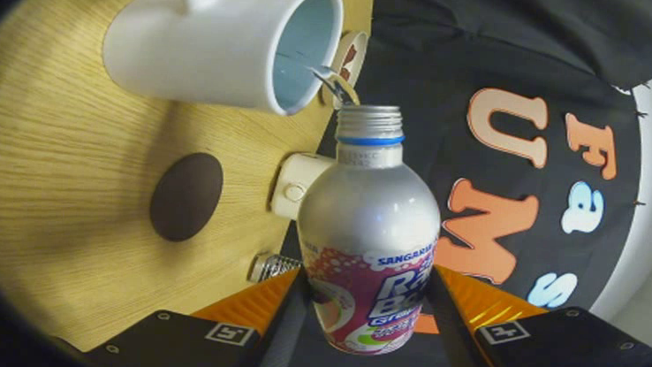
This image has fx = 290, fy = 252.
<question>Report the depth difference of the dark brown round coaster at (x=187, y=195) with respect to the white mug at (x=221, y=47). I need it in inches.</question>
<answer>5.5</answer>
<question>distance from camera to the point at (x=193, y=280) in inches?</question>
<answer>10.7</answer>
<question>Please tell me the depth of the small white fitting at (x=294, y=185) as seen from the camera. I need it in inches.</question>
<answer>16.9</answer>
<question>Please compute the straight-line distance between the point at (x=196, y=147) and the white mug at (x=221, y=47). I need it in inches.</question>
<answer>5.7</answer>
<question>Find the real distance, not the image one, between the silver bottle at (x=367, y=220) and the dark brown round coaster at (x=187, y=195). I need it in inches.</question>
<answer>7.1</answer>
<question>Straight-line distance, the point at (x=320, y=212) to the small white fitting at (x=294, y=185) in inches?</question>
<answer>12.8</answer>
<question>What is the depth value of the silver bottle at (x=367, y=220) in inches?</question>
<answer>3.9</answer>
